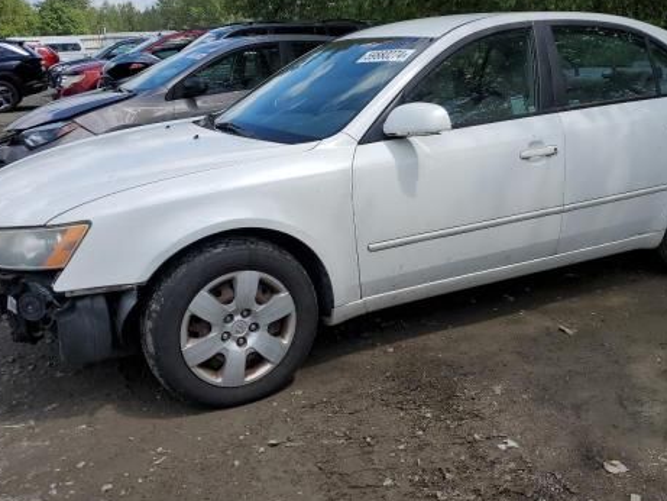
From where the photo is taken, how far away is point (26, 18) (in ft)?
264

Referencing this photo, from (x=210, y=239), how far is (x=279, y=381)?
714 mm

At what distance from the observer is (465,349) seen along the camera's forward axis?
4006 mm

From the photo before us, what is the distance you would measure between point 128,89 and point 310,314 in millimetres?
5137

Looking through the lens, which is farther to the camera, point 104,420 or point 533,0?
point 533,0

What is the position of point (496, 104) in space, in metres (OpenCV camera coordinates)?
(0.83, -0.74, 4.05)

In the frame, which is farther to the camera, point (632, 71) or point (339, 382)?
point (632, 71)

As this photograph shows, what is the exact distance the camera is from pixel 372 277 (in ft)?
12.3

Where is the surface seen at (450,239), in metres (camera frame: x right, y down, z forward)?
(0.57, -0.05, 3.88)

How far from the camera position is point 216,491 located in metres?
2.99

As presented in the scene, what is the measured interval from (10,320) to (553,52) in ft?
9.73

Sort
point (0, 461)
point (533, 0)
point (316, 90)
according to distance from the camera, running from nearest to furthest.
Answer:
point (0, 461) → point (316, 90) → point (533, 0)

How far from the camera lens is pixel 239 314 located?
348 centimetres

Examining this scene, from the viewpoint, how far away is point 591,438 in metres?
3.12

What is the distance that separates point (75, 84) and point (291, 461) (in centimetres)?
1195

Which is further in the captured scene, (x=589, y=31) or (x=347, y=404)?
(x=589, y=31)

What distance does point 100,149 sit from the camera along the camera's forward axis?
410 centimetres

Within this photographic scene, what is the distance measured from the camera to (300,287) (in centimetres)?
357

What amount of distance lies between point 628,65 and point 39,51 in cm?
2425

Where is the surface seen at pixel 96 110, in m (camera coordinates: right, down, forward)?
(-2.18, -1.29, 7.48)

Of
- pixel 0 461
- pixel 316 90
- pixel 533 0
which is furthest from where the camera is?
pixel 533 0

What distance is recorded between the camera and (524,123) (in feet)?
13.3

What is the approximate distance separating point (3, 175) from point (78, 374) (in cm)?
104
